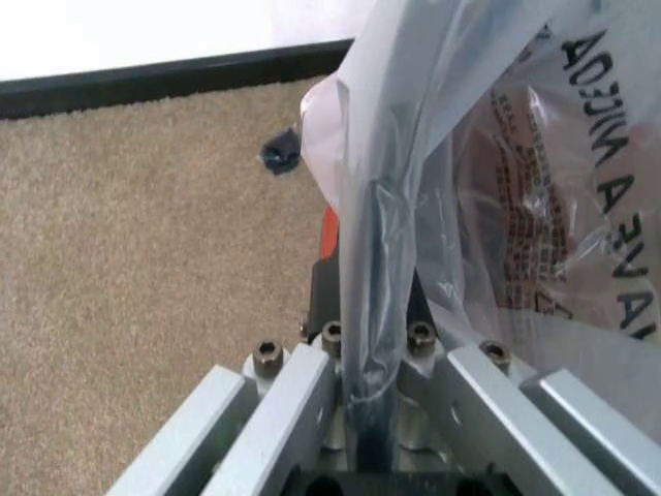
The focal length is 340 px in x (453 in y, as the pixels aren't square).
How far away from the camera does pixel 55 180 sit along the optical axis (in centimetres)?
42.8

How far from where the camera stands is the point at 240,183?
46.8 centimetres

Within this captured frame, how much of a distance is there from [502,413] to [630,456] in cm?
2.1

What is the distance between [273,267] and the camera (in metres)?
0.45

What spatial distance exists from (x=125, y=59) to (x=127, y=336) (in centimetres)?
25.6

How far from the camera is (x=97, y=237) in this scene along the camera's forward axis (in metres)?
0.42

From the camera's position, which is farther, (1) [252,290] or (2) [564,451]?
(1) [252,290]

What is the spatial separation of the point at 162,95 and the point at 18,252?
0.23 meters

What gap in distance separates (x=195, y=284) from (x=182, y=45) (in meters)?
0.23

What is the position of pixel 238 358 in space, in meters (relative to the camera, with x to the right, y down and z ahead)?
(-0.115, 0.102, 0.424)

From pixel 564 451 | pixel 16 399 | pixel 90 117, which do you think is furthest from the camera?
pixel 90 117

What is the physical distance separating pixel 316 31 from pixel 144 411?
0.42 meters

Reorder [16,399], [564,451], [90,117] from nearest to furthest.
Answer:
[564,451], [16,399], [90,117]

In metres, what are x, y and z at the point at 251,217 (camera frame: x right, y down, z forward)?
(-0.106, -0.034, 0.462)

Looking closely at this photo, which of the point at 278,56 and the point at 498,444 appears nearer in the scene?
the point at 498,444

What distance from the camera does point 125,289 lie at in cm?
41.8

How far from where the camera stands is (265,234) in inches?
18.14

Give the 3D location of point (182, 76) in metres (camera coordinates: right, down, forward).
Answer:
(-0.198, -0.175, 0.450)

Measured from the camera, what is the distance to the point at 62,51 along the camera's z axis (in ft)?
1.25

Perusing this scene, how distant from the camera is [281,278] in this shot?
454mm

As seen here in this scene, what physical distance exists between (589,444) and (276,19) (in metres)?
0.45

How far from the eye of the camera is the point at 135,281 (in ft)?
1.38

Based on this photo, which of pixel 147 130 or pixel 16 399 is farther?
pixel 147 130
